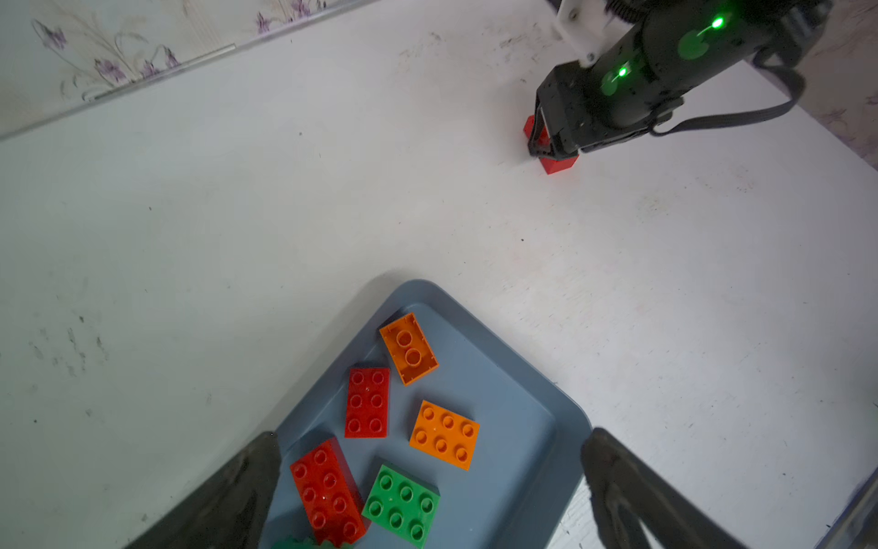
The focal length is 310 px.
Give the lateral move that would center the gripper on the orange brick near (446, 433).
1.0 centimeters to the right
Give the lateral move that would center the gripper on the green brick near (400, 506).
2.4 centimeters to the left
Along the gripper's pointing direction, how far is the fingertip plane from the orange brick near (446, 433)?
about 9.6 centimeters
Going 3 centimeters along the direction the fingers point: short of the green brick near (400, 506) still?
yes
